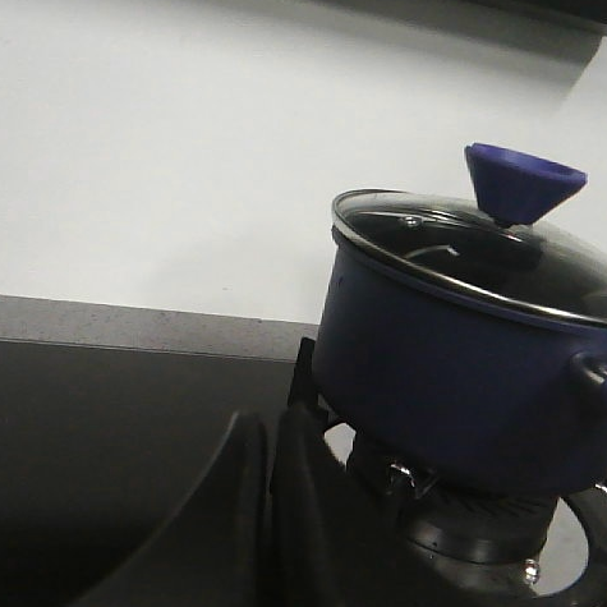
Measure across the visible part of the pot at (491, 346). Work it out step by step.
Real size ≈ 16.4 cm
Edge pixels: (485, 489), (529, 156)
Size in pixels = √((529 − 485)² + (489 − 156)²) = 336 px
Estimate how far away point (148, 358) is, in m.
0.475
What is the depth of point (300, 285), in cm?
59.1
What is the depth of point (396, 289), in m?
0.271
